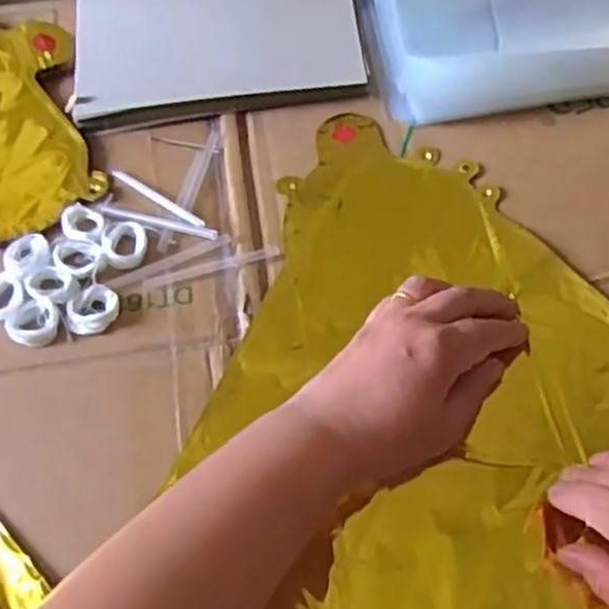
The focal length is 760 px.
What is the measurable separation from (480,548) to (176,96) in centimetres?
37.4

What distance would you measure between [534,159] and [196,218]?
22.0 centimetres

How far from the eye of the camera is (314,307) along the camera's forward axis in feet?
1.461

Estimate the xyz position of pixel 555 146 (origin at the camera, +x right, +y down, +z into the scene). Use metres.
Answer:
(0.167, -0.103, 0.492)

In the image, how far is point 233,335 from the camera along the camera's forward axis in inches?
17.49

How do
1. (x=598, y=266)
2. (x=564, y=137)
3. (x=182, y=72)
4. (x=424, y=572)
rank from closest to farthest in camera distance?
1. (x=424, y=572)
2. (x=598, y=266)
3. (x=564, y=137)
4. (x=182, y=72)

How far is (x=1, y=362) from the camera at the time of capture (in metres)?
0.454

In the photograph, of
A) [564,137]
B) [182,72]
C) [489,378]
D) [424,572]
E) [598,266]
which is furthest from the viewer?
[182,72]

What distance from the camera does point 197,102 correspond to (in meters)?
0.553

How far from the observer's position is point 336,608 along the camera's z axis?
357 millimetres

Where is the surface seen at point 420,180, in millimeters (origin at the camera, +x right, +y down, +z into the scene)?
(76, -78, 487)

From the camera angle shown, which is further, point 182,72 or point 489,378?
point 182,72

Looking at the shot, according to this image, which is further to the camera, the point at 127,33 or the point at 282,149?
the point at 127,33

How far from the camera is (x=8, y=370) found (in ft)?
1.481

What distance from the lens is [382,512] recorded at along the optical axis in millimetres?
375

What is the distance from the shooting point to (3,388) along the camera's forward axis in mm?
443

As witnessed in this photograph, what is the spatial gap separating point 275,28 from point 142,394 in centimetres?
29.7

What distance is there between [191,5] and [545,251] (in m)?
0.334

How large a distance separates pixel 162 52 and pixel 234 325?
237mm

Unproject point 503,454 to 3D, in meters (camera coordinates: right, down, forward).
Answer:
(0.106, 0.080, 0.388)

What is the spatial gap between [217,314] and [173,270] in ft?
0.145

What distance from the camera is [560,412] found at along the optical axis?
15.54 inches

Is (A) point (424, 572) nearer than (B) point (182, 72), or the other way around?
(A) point (424, 572)
